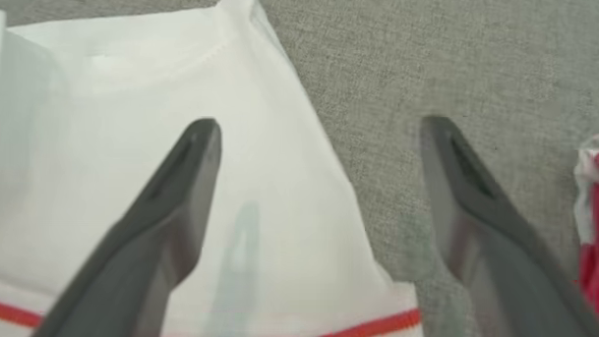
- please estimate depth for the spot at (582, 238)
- around 13.8 centimeters
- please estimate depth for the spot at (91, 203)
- around 14.7 centimeters
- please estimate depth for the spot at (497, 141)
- around 15.4 centimeters
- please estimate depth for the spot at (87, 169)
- around 15.2 centimeters
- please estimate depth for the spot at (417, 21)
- around 17.1 centimeters
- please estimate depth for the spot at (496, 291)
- around 7.5 centimeters
